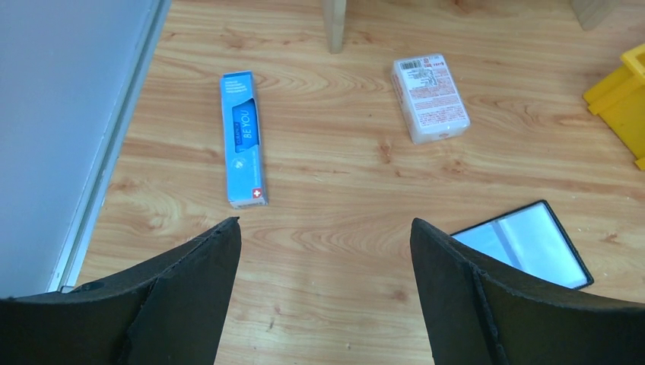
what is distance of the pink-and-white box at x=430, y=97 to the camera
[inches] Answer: Roughly 16 inches.
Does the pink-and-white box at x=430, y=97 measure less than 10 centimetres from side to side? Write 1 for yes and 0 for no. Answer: 1
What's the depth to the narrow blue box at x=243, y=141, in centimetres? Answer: Roughly 38 centimetres.
